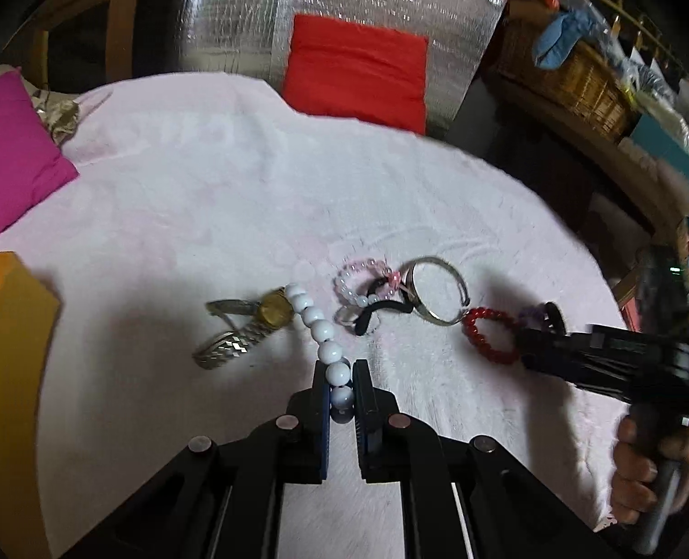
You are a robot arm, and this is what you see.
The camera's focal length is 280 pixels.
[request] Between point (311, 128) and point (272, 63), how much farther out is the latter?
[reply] 0.25 metres
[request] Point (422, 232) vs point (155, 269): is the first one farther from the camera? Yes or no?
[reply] yes
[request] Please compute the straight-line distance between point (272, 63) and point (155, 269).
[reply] 0.84 metres
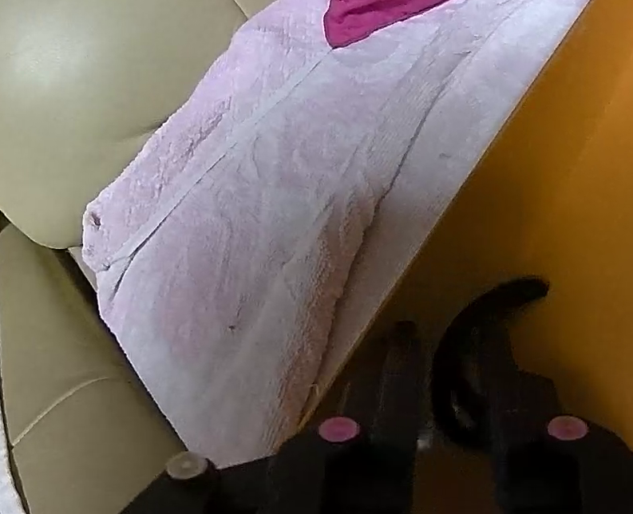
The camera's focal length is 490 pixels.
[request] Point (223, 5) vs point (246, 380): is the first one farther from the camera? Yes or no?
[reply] yes
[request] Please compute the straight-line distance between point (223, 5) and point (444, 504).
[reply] 0.33 metres
